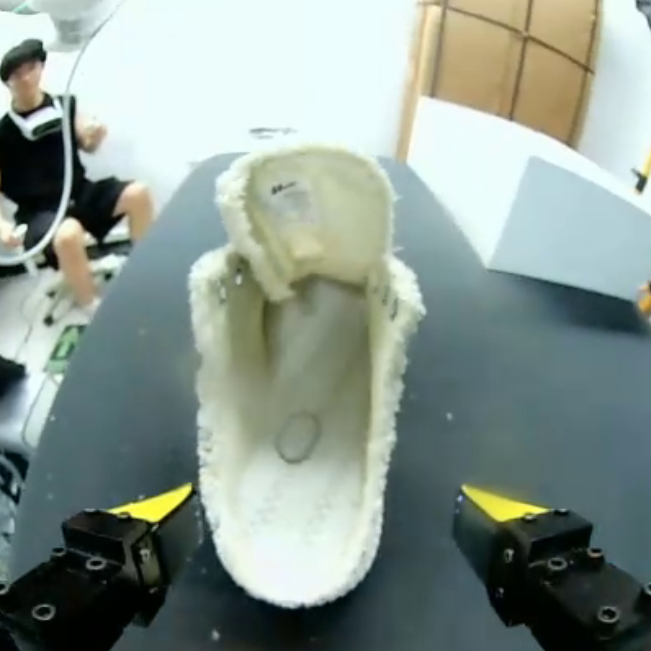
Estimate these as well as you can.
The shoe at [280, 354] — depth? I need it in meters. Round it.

0.22

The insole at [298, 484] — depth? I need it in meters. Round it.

0.17

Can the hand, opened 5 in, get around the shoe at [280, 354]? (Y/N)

Y

